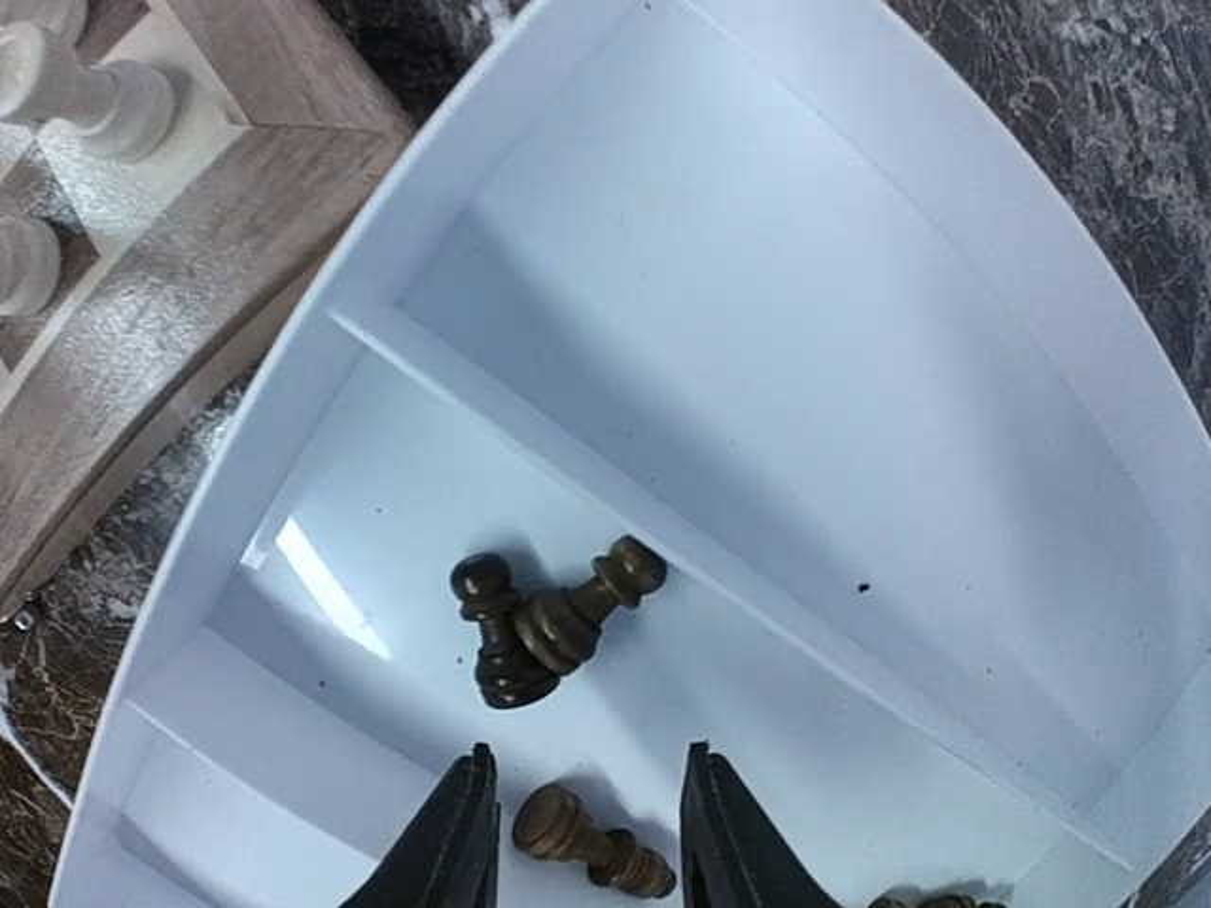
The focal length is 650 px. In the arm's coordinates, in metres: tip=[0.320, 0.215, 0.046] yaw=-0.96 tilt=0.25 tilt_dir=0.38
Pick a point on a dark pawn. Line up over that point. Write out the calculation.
Dark pawn: pixel (557, 623)
Where the gripper would land: (581, 679)
Error right in the picture: about -0.005 m
Error up in the picture: about 0.018 m
Picture right, in the arm's axes = (cos(yaw), sin(yaw)) = (cos(-0.96), sin(-0.96)) = (0.574, -0.819)
Picture up, in the arm's axes = (-sin(yaw), cos(yaw)) = (0.819, 0.574)
Move = error right * picture right + error up * picture up = -0.005 * (0.574, -0.819) + 0.018 * (0.819, 0.574) = (0.012, 0.014) m
New position = tip + move = (0.320, 0.215) + (0.012, 0.014) = (0.332, 0.229) m
Length of the move = sqrt(0.012^2 + 0.014^2) = 0.018 m
Lined up already (within 0.02 m)? 0.018 < 0.02, so yes
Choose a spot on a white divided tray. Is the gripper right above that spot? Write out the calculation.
White divided tray: pixel (712, 284)
Where the gripper would land: (581, 679)
Error right in the picture: about 0.024 m
Error up in the picture: about 0.076 m
Picture right, in the arm's axes = (cos(yaw), sin(yaw)) = (cos(-0.96), sin(-0.96)) = (0.574, -0.819)
Picture up, in the arm's axes = (-sin(yaw), cos(yaw)) = (0.819, 0.574)
Move = error right * picture right + error up * picture up = 0.024 * (0.574, -0.819) + 0.076 * (0.819, 0.574) = (0.076, 0.024) m
New position = tip + move = (0.320, 0.215) + (0.076, 0.024) = (0.396, 0.239) m
Length of the move = sqrt(0.076^2 + 0.024^2) = 0.080 m
Lined up (within 0.02 m)? 0.080 >= 0.02, so no
